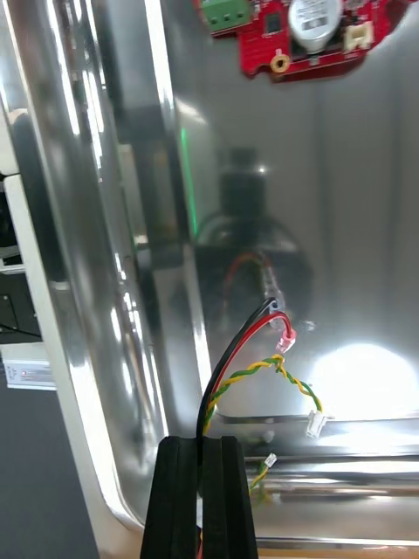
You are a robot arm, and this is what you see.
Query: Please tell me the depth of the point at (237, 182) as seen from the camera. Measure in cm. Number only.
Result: 14.9
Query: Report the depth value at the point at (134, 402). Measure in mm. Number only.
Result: 175
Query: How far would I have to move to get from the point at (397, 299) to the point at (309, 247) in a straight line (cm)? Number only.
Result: 4.7
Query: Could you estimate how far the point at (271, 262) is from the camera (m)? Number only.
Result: 0.157
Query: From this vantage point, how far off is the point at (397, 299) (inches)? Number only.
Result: 6.1
